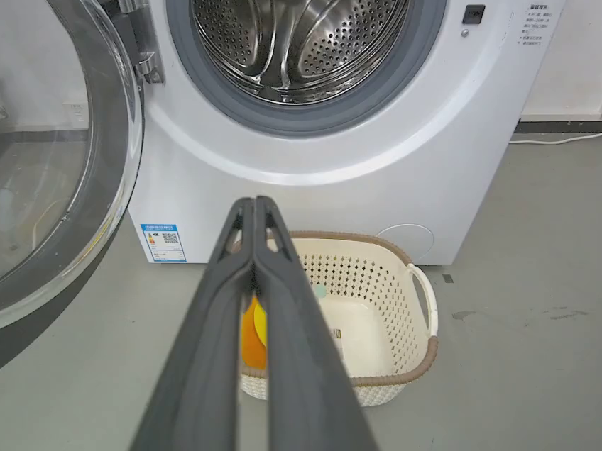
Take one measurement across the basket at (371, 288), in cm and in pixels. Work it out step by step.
Physical size ≈ 23.8 cm
Edge pixels: (349, 234), (411, 381)
Apparent size = √((411 - 349)² + (381 - 234)²) = 160 px
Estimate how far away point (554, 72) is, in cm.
94.9
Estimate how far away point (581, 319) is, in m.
0.597
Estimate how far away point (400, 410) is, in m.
0.509
